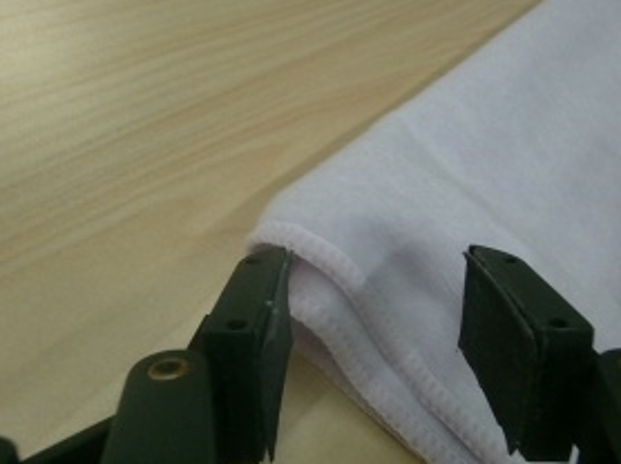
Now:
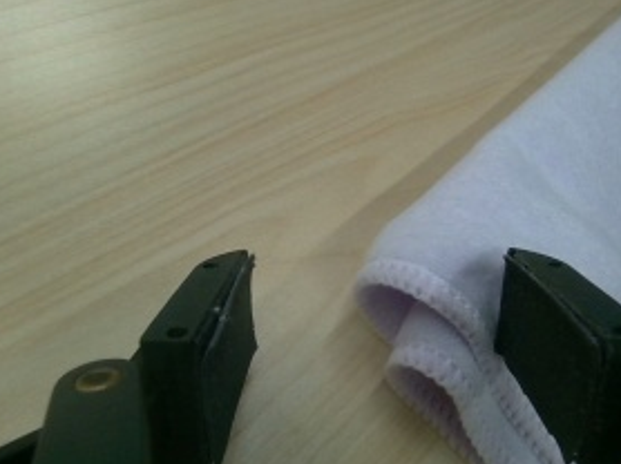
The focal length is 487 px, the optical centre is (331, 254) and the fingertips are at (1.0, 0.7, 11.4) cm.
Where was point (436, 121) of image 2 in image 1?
[345, 111]
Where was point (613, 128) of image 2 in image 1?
[502, 111]
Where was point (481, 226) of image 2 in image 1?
[358, 187]
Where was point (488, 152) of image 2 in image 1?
[378, 130]
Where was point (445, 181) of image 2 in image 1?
[336, 155]
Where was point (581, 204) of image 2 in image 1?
[464, 176]
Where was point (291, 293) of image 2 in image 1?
[196, 265]
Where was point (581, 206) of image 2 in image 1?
[463, 178]
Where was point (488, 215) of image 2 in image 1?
[366, 178]
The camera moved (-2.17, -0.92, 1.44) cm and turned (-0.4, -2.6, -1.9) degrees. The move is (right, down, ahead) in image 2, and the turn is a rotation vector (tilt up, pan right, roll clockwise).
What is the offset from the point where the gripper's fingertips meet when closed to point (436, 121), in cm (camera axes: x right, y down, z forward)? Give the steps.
In image 1: (345, 111)
Lens distortion: small
Corrected for the turn = (345, 111) rotated by (0.4, 2.6, 1.9) degrees = (372, 108)
Disparity in x = 372 − 436 = -64 px
Pixels from centre = 372 − 331 = 41 px
Depth = (focal length × move right − pixels from centre × move ahead) ÷ disparity = (487 × (-2.17) − 41 × 1.44) ÷ (-64) = (-1056.79 − 59.04) ÷ (-64) = -1115.83 ÷ (-64) = 17.4 cm
Right of the camera = (x − centre x) × depth ÷ focal length = (436 − 331) × 17.4 ÷ 487 = 3.8 cm
Down from the camera = (y − centre y) × depth ÷ focal length = (121 − 254) × 17.4 ÷ 487 = -4.8 cm
Offset = (right, down, depth) − fingertips = (3.8, -4.8, 17.4) − (1.0, 0.7, 11.4) = (2.8, -5.5, 6.0) cm
Is that point where the fingertips would close? no
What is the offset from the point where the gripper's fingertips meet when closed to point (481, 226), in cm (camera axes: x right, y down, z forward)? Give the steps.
In image 1: (358, 187)
Lens distortion: small
Corrected for the turn = (358, 187) rotated by (0.4, 2.6, 1.9) degrees = (383, 185)
Disparity in x = 383 − 481 = -98 px
Pixels from centre = 383 − 331 = 52 px
Depth = (focal length × move right − pixels from centre × move ahead) ÷ disparity = (487 × (-2.17) − 52 × 1.44) ÷ (-98) = (-1056.79 − 74.88) ÷ (-98) = -1131.67 ÷ (-98) = 11.5 cm
Right of the camera = (x − centre x) × depth ÷ focal length = (481 − 331) × 11.5 ÷ 487 = 3.5 cm
Down from the camera = (y − centre y) × depth ÷ focal length = (226 − 254) × 11.5 ÷ 487 = -0.7 cm
Offset = (right, down, depth) − fingertips = (3.5, -0.7, 11.5) − (1.0, 0.7, 11.4) = (2.5, -1.4, 0.1) cm
Is that point where the fingertips would close? maybe
